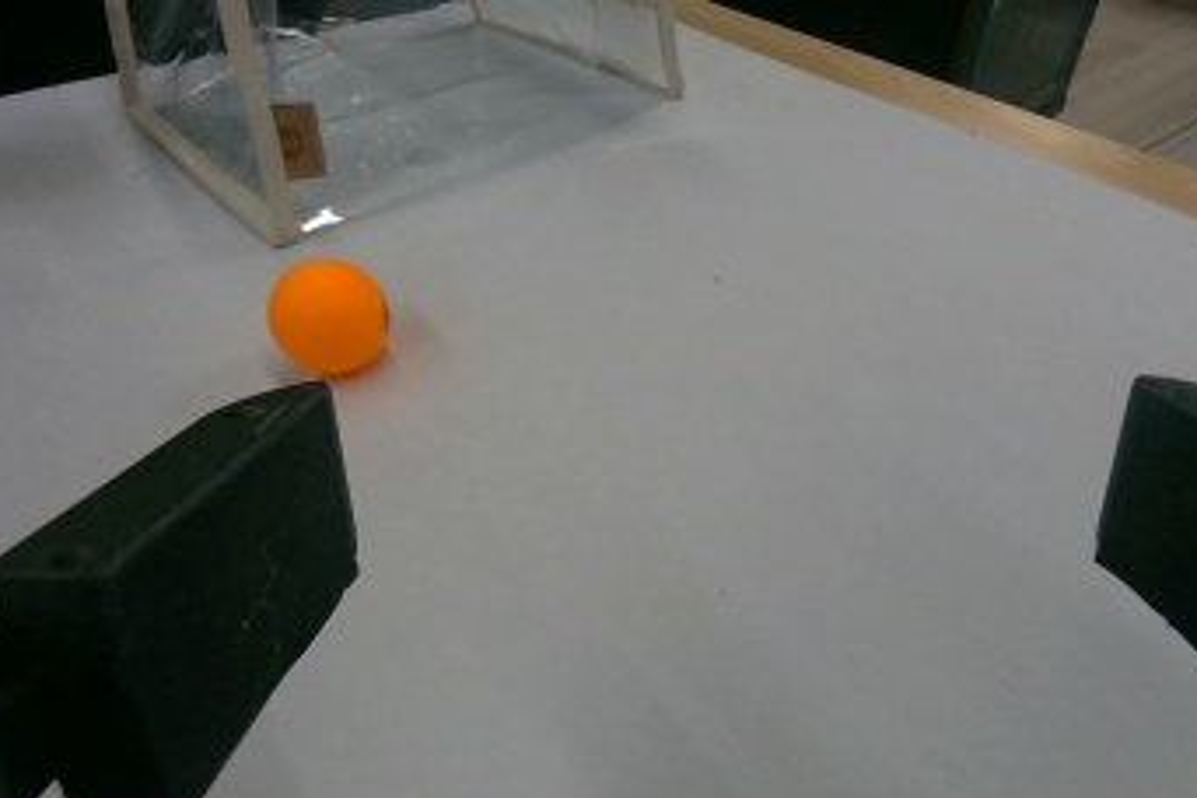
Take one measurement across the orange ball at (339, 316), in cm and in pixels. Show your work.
Physical span ~ 3.7 cm
Edges: (271, 316), (386, 316)
Span in pixels = 386 - 271 = 115 px
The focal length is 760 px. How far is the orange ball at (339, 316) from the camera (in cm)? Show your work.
Depth = focal length * physical span / span in pixels = 760 * 3.7 / 115 = 24.5 cm
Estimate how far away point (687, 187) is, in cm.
37.9
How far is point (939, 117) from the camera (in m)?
0.467
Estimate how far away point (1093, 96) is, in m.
2.106
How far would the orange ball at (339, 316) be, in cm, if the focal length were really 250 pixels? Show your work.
Depth = focal length * physical span / span in pixels = 250 * 3.7 / 115 = 8.0 cm
